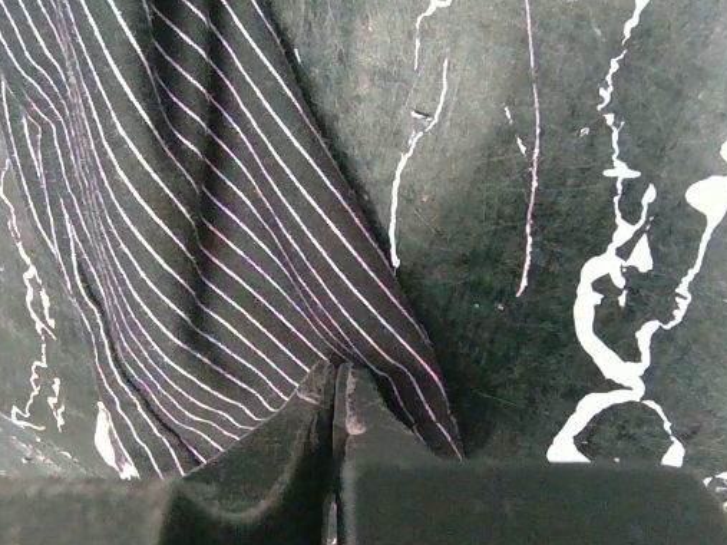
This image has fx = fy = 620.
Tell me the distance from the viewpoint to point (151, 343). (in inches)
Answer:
About 7.0 in.
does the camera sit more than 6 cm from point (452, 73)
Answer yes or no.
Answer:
Yes.
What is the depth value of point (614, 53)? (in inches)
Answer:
About 4.0 in.
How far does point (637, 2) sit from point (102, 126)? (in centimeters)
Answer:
About 11.6 cm.
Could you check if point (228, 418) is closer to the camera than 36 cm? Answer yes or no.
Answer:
Yes.
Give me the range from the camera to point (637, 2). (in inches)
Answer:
About 3.9 in.
